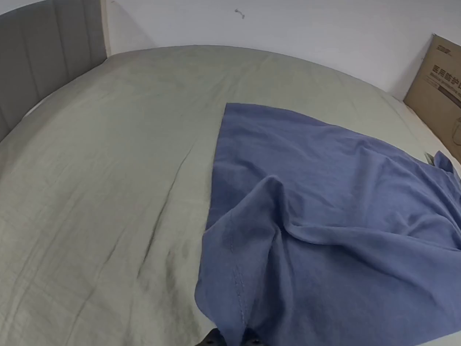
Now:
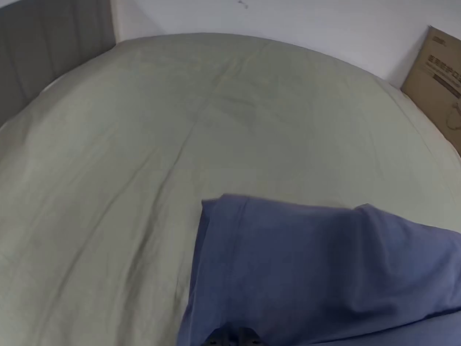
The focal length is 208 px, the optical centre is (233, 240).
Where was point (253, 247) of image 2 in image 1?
out of view
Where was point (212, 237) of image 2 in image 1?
out of view
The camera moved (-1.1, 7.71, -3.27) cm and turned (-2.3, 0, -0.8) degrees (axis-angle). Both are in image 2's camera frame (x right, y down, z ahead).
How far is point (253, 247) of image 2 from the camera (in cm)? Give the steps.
Match in image 1: out of view, so can't triangulate
Depth by eye ≈ 15.2 cm
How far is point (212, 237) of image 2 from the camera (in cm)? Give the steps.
Match in image 1: out of view, so can't triangulate
Depth by eye ≈ 15.4 cm
